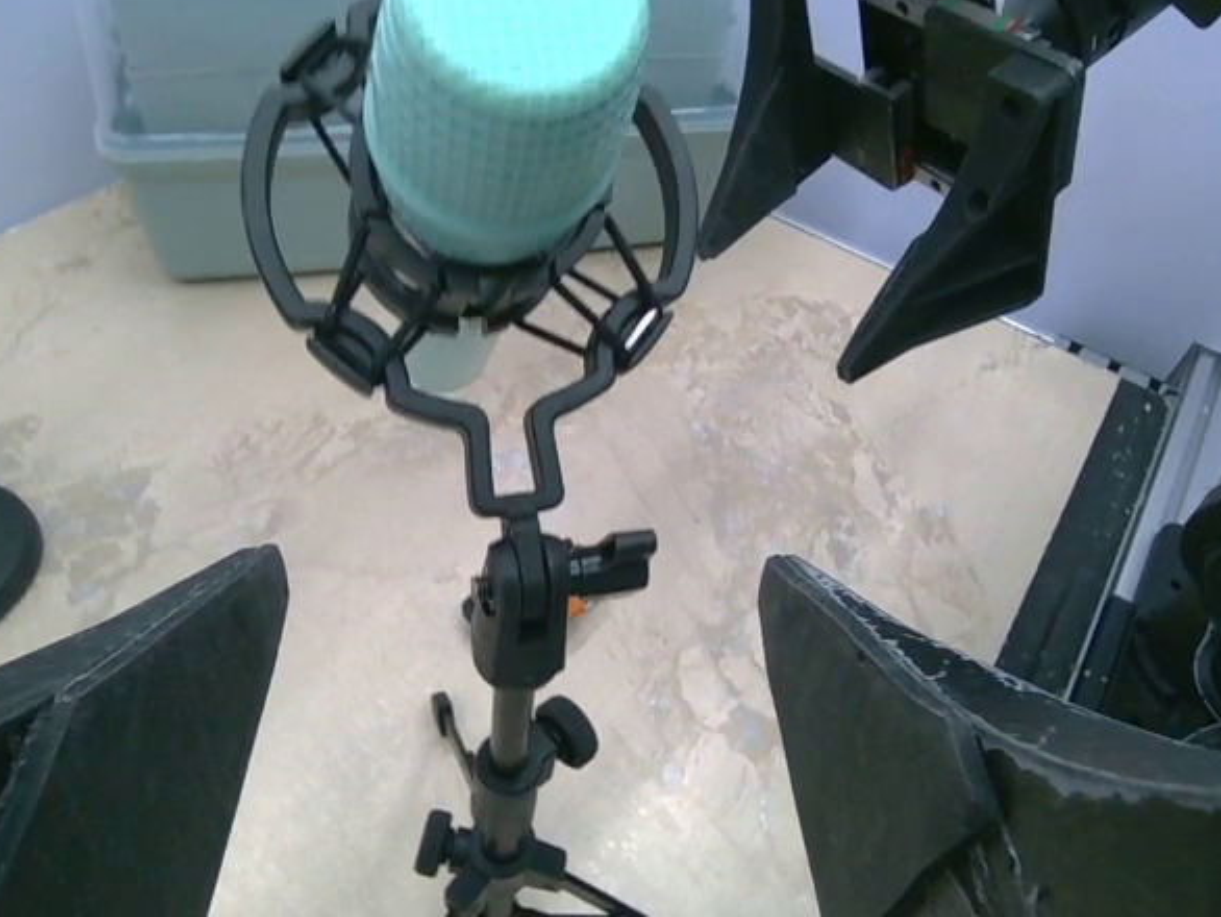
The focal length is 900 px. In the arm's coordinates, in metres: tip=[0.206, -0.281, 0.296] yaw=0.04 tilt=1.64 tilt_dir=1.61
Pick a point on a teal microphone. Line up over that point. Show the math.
Teal microphone: at (507, 53)
Spot straight below the gripper: below the picture
Error right in the picture: about -0.006 m
Error up in the picture: about 0.033 m
Picture right, in the arm's axes = (cos(yaw), sin(yaw)) = (cos(0.04), sin(0.04)) = (0.999, 0.040)
Picture up, in the arm's axes = (-sin(yaw), cos(yaw)) = (-0.040, 0.999)
Move = error right * picture right + error up * picture up = -0.006 * (0.999, 0.040) + 0.033 * (-0.040, 0.999) = (-0.007, 0.033) m
Goal = tip + move = (0.206, -0.281) + (-0.007, 0.033) = (0.199, -0.248) m
Length of the move = sqrt((-0.007)^2 + 0.033^2) = 0.034 m
Lined up before the move (within 0.02 m)? 0.034 >= 0.02, so no
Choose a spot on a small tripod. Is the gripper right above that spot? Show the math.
Small tripod: at (544, 572)
Spot straight below the gripper: below the picture
Error right in the picture: about 0.005 m
Error up in the picture: about 0.020 m
Picture right, in the arm's axes = (cos(yaw), sin(yaw)) = (cos(0.04), sin(0.04)) = (0.999, 0.040)
Picture up, in the arm's axes = (-sin(yaw), cos(yaw)) = (-0.040, 0.999)
Move = error right * picture right + error up * picture up = 0.005 * (0.999, 0.040) + 0.020 * (-0.040, 0.999) = (0.004, 0.020) m
Goal = tip + move = (0.206, -0.281) + (0.004, 0.020) = (0.210, -0.261) m
Length of the move = sqrt(0.004^2 + 0.020^2) = 0.02040 m
Lined up (within 0.02 m)? 0.02040 >= 0.02, so no
